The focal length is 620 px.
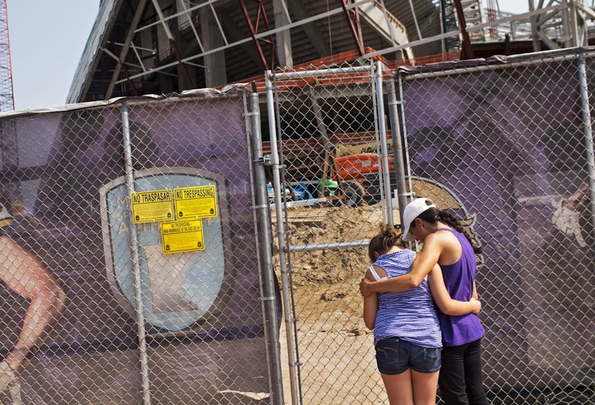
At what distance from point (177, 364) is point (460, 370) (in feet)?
6.59

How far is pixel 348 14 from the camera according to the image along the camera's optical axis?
57.4 feet

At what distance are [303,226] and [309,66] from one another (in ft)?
34.0

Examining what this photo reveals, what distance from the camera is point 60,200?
448cm

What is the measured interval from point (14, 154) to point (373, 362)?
370 cm

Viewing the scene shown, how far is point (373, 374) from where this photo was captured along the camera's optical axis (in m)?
5.42

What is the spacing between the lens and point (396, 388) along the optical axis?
10.7 feet

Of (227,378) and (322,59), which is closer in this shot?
(227,378)

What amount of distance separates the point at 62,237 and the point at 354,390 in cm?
269

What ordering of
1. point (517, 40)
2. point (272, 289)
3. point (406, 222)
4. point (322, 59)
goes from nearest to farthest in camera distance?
point (406, 222)
point (272, 289)
point (322, 59)
point (517, 40)

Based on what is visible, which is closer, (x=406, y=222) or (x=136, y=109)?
(x=406, y=222)

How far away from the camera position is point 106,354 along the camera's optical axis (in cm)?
439

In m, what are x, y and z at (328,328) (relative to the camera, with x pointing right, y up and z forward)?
(0.39, -1.63, 7.99)

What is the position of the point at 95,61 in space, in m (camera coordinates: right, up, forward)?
(-8.86, 6.18, 27.37)

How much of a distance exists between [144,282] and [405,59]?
18.4 m

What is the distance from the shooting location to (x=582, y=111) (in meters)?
4.30

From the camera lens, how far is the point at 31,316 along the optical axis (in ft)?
14.5

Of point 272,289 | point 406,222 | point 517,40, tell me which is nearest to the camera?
point 406,222

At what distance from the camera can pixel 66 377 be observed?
14.4 ft

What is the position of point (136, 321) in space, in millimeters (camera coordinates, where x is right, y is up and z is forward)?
(-1134, -839, 4369)

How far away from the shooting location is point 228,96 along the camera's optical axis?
4.44 meters

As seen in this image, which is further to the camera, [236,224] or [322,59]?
[322,59]

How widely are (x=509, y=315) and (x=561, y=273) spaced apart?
1.55 ft
